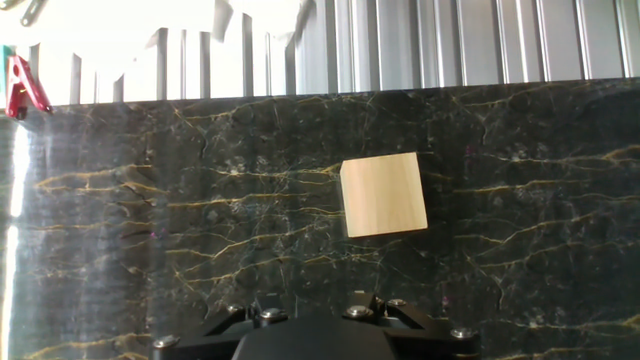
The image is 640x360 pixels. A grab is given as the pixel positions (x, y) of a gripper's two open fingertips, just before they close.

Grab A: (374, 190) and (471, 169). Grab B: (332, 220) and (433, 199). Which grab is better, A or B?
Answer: B

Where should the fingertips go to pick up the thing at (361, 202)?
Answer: [[334, 203], [426, 191]]

